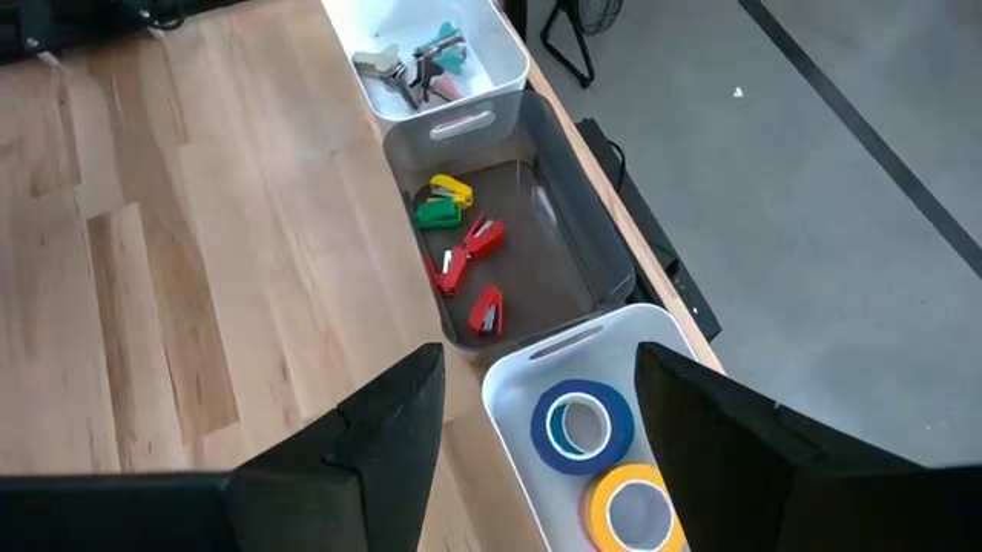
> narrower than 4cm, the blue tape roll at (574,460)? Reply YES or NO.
NO
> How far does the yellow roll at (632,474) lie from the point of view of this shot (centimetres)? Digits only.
30.8
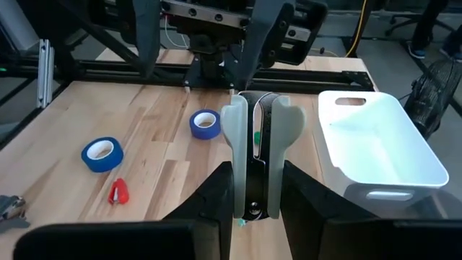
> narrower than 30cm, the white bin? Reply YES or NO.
YES
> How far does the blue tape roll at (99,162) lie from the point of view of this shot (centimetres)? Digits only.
38.9
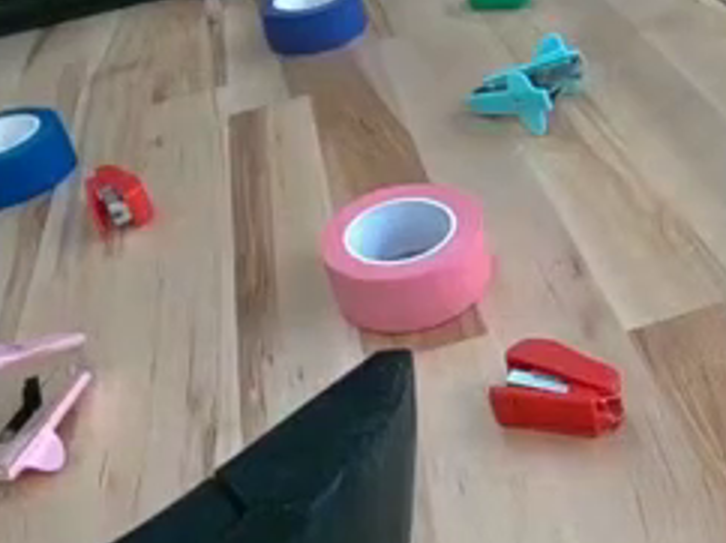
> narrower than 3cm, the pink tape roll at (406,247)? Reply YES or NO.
NO
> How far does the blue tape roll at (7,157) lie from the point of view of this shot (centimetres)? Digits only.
46.6
